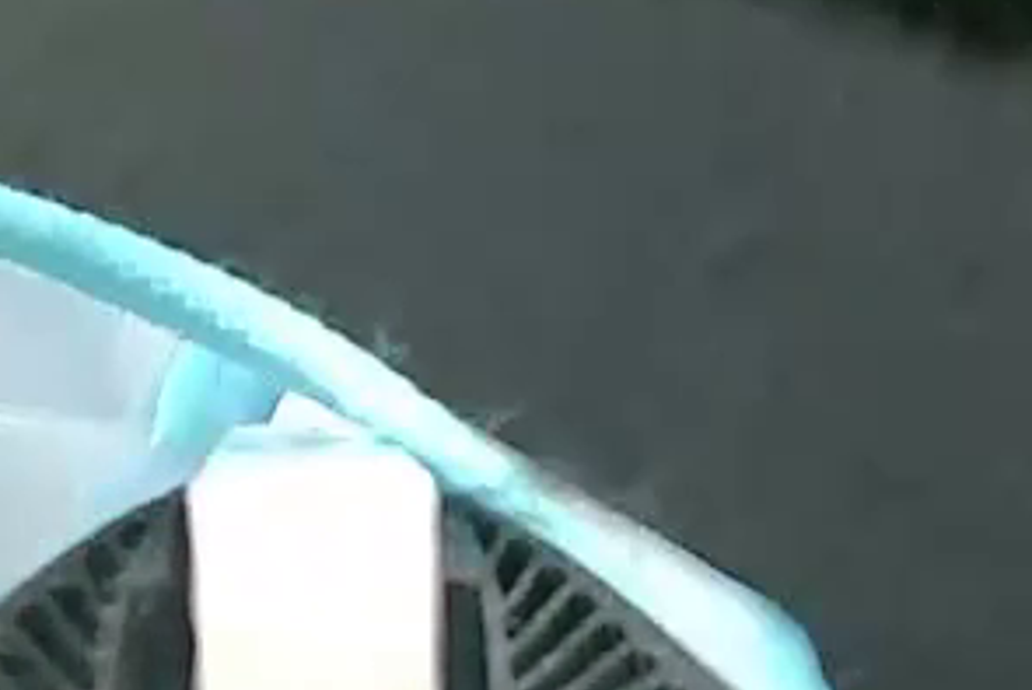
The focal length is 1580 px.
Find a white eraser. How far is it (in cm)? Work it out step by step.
Location: (313, 625)
Edge pixels: (191, 588), (443, 576)
Size in pixels = √((443 - 191)² + (588 - 576)²) = 252 px
Real size ≈ 1.9 cm
Distance = focal length × real size / size in pixels = 1580 × 1.9 / 252 = 11.9 cm
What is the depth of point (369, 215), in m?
0.386
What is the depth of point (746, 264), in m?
0.387
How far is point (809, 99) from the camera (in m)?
0.430
